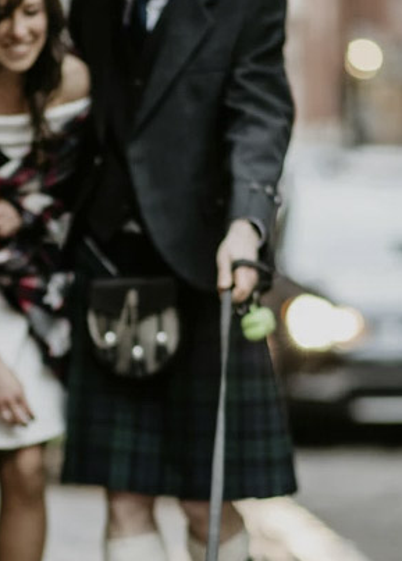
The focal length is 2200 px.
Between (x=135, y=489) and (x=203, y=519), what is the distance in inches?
10.1

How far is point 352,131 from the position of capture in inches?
1750

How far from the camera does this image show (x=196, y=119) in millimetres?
5208

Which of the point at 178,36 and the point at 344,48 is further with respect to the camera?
the point at 344,48

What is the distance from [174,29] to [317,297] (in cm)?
866

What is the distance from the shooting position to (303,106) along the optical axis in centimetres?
6978

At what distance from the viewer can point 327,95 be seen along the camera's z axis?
212ft

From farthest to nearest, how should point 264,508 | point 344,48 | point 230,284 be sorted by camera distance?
point 344,48
point 264,508
point 230,284

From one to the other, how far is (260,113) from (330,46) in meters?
58.3

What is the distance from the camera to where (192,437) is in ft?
17.1

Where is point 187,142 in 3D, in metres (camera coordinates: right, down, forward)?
(-0.03, -0.32, 5.20)

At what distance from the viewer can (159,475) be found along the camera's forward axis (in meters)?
5.22

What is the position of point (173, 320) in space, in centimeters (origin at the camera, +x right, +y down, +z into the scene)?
(-6, 9, 511)

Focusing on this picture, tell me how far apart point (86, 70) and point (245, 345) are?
2.53 feet

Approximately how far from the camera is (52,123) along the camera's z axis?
5.29m

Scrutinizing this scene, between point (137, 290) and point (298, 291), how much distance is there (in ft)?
28.5

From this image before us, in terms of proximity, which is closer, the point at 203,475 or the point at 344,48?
the point at 203,475

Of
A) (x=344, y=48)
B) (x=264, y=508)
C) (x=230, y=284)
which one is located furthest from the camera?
(x=344, y=48)

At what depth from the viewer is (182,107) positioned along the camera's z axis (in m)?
5.20

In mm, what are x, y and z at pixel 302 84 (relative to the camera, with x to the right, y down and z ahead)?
(3262, -6306, 71122)

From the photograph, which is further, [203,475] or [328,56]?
[328,56]

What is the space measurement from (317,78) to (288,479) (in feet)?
202

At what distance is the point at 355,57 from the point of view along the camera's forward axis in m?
43.1
